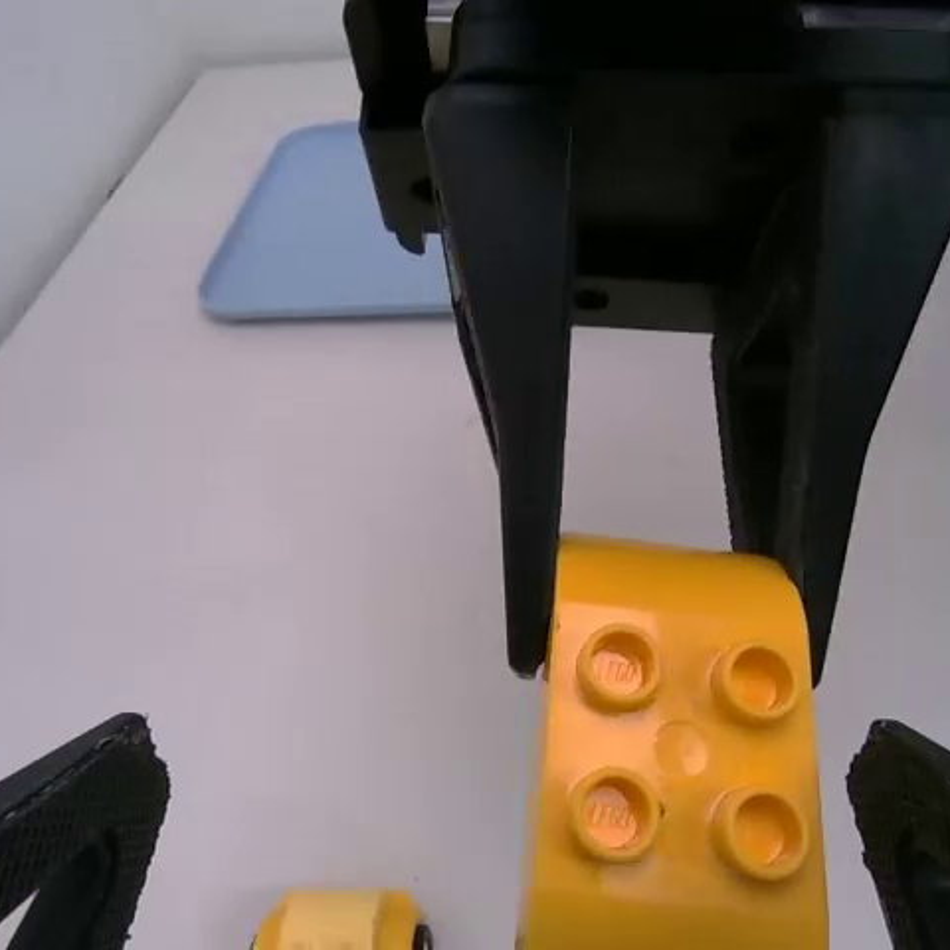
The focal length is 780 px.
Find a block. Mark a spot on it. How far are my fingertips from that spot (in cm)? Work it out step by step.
Where the fingertips would meet: pixel (503, 763), depth ≈ 9.5 cm
Block: pixel (681, 749), depth ≈ 8.6 cm
Forward = object depth - fingertip depth = 8.6 - 9.5 = -0.9 cm
Right of the fingertips ≈ 2.0 cm
Down from the fingertips ≈ -0.5 cm
Total distance = √(forward² + right² + down²) = √((-0.9)² + 2.0² + (-0.5)²) = 2.2 cm
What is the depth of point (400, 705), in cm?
34.4
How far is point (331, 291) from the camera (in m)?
0.544
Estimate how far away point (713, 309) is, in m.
0.146
